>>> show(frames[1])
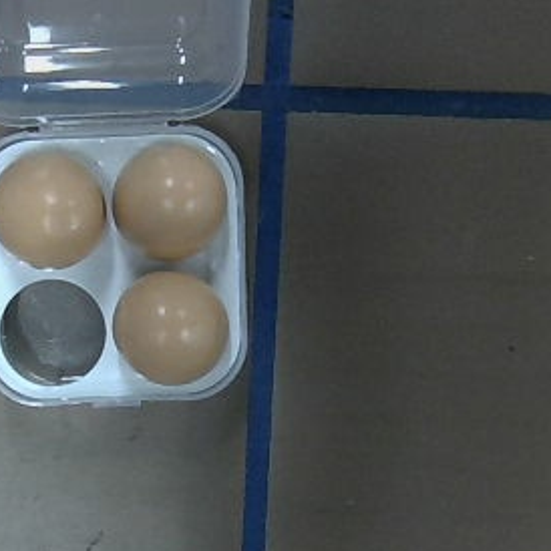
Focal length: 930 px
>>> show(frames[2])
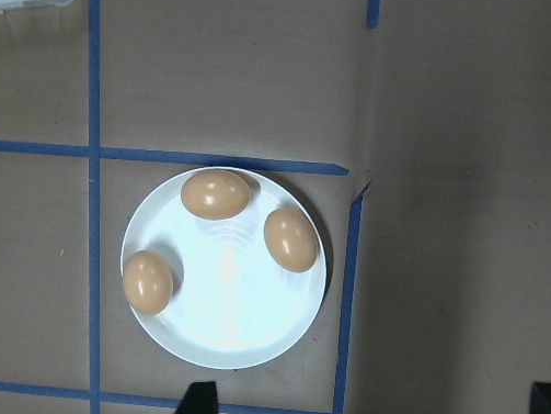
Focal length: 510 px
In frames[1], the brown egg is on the left.
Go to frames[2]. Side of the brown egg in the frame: left.
